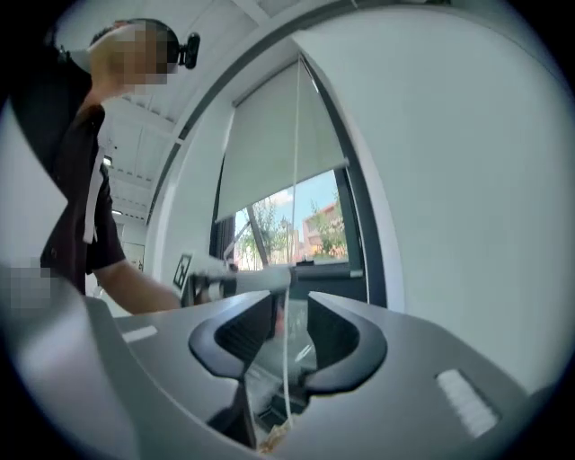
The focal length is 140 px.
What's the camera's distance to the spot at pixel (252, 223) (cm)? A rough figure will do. 89 cm
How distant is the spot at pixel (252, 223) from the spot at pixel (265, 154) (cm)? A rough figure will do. 47 cm
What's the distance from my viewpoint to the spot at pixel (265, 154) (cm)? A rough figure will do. 55 cm
